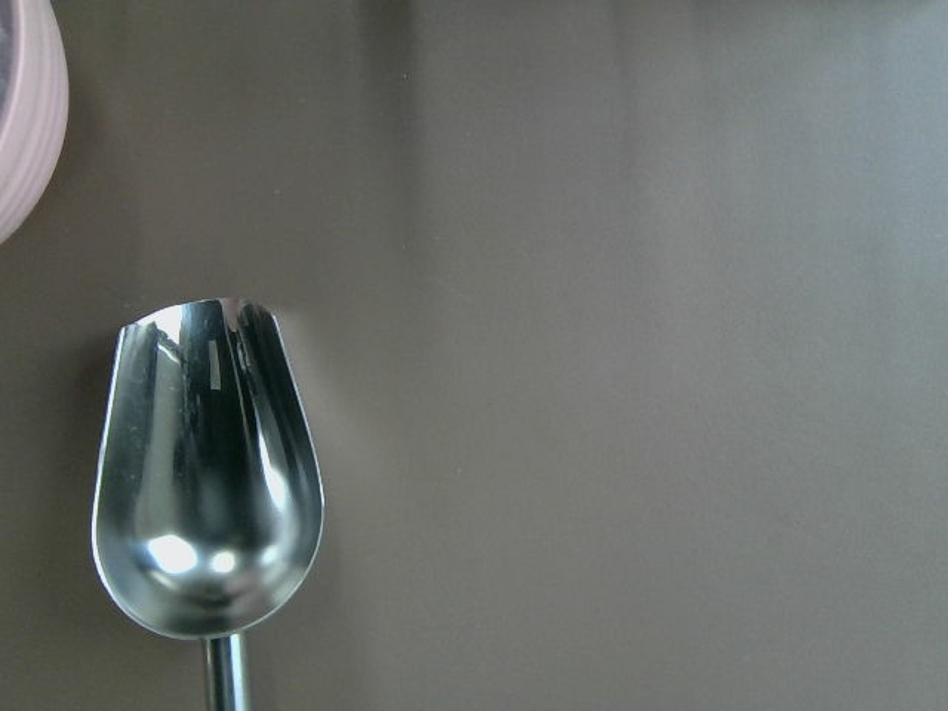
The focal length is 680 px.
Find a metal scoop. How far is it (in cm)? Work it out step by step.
Pixel: (209, 489)
Opposite edges: (194, 638), (231, 299)
Span in the image = √((231 − 194)² + (638 − 299)²) = 341 px
Physical span ≈ 14.7 cm
Distance from the camera = focal length × physical span / span in the image = 680 × 14.7 / 341 = 29.3 cm
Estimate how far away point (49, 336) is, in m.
0.320
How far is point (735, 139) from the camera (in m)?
0.340
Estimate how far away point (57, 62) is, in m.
0.257
